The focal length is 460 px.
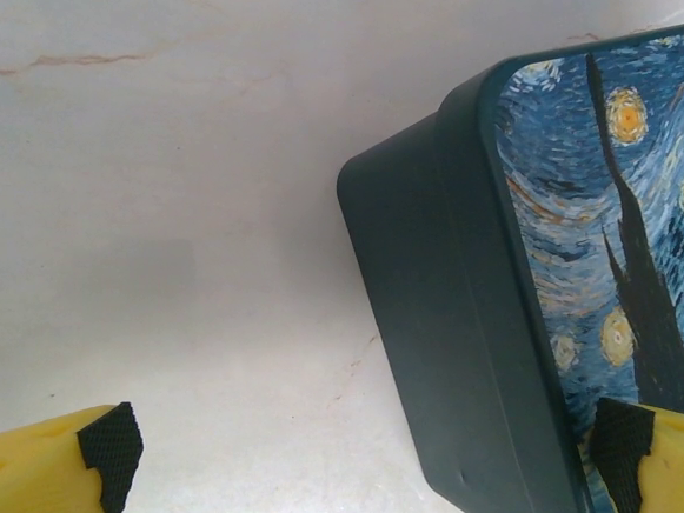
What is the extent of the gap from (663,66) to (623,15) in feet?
0.467

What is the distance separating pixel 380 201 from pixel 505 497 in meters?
0.080

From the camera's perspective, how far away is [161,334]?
12.9cm

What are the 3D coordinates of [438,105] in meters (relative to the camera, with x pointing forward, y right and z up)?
(0.168, 0.035, 0.055)

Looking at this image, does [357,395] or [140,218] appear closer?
[140,218]

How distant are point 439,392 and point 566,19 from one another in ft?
0.565

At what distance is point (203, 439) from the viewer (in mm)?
132

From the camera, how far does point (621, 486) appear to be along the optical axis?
0.274 ft

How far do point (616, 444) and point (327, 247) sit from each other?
3.67 inches

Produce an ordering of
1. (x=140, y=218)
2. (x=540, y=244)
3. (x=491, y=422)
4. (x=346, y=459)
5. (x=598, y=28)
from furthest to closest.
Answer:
1. (x=598, y=28)
2. (x=346, y=459)
3. (x=140, y=218)
4. (x=491, y=422)
5. (x=540, y=244)

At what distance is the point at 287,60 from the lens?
14.6 centimetres

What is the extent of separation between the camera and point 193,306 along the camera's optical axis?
13.2 centimetres

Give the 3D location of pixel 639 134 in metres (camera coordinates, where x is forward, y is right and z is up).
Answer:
(0.098, 0.065, 0.027)

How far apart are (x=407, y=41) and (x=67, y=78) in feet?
0.355

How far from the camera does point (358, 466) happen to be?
0.150 meters

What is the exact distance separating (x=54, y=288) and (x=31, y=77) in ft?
0.178

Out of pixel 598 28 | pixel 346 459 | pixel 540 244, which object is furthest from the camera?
pixel 598 28

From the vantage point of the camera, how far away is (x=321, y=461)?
5.72 inches

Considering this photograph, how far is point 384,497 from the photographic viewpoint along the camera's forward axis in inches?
6.03

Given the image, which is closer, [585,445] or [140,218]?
[585,445]

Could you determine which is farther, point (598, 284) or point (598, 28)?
point (598, 28)

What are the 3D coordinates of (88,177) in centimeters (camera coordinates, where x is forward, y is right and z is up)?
(12.3, -6.7, 2.1)

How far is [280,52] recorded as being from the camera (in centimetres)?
14.5
